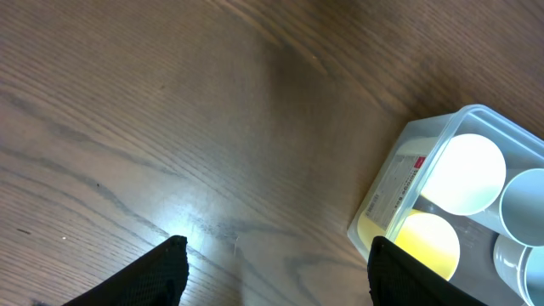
how much to move the arm left or right and up or down so it lines up with the white cup at pixel (518, 259)
(in centimetres) Just the number. Use signs: + is left and down.
Answer:
[-27.6, 17.1]
what's the forward distance to the white cup at pixel (518, 259) from the fingertips along the tool axis
(in centimetres) Just the number.
Answer:
15.4
Compute the lateral displacement of the yellow cup at pixel (427, 239) from the center of the fingertips. (in centimetres) Just the number. Count left as positive.
Answer:
-14.4
How far forward is the yellow cup at pixel (427, 239), measured from the fingertips along where the gripper points? (in centimetres) Just the number.
Answer:
12.4
